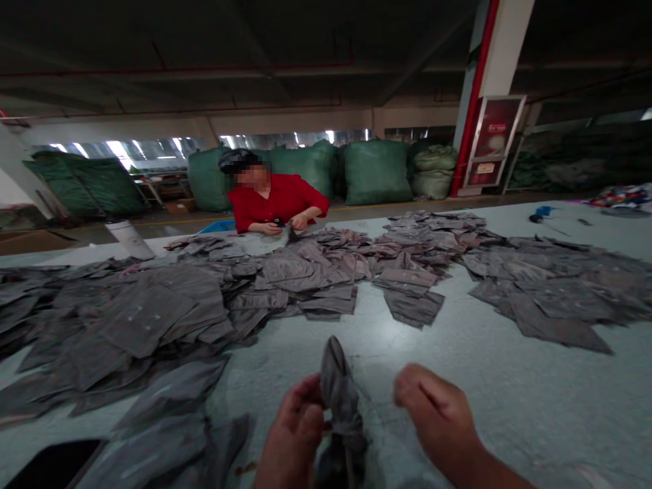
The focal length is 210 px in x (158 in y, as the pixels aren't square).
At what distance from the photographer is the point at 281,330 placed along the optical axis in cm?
48.0

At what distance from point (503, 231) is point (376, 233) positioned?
0.55 metres

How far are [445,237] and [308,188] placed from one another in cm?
84.7

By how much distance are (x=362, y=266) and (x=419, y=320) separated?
257 mm

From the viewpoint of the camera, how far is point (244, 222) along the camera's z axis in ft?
3.83

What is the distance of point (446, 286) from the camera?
54.6cm

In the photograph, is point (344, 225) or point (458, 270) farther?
point (344, 225)

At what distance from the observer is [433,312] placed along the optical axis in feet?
1.53

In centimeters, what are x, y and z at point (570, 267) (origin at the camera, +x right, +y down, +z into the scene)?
(66.4, 8.4, 49.0)

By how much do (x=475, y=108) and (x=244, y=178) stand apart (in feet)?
14.82

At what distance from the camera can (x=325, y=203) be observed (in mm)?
1204

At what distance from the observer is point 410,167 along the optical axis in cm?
633.3

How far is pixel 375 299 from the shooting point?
0.54 m

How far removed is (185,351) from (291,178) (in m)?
1.07

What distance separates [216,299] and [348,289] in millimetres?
305

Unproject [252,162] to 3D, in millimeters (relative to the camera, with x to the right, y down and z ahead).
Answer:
(-371, -561, 1097)

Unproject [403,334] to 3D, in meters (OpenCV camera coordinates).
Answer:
(0.163, 0.247, 0.427)

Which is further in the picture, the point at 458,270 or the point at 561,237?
the point at 561,237

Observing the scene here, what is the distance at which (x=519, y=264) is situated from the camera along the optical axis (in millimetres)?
559

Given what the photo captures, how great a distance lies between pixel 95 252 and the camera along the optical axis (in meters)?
1.01
